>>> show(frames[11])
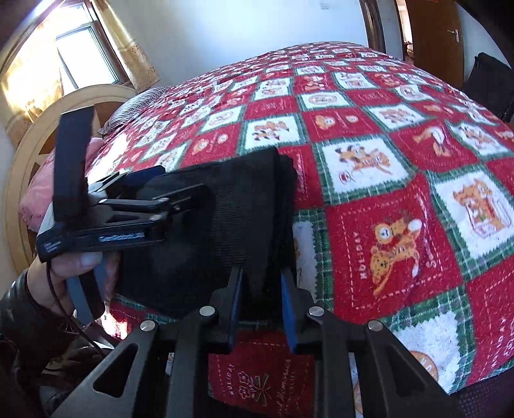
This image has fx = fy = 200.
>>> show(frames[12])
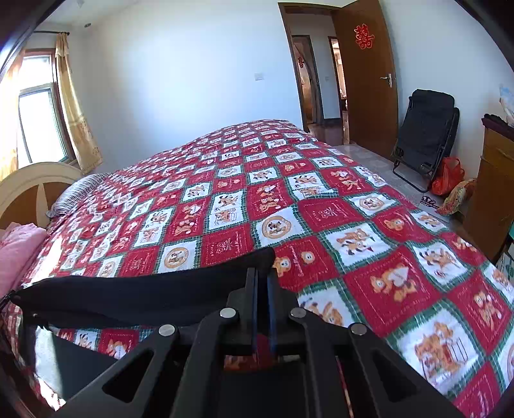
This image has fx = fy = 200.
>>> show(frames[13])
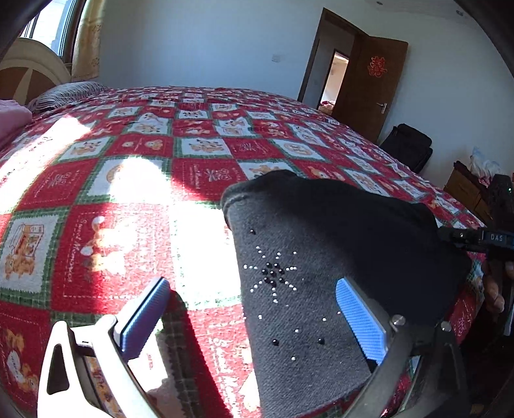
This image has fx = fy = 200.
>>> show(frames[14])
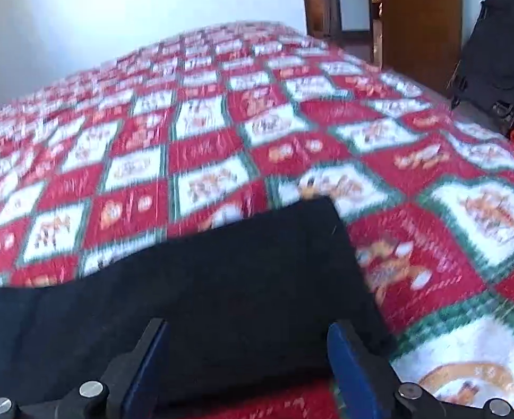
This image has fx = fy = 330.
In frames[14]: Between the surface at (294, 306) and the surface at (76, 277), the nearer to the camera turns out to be the surface at (294, 306).
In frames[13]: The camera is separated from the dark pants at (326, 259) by 11.5 centimetres.
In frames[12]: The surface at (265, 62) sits 170.8 centimetres from the camera.
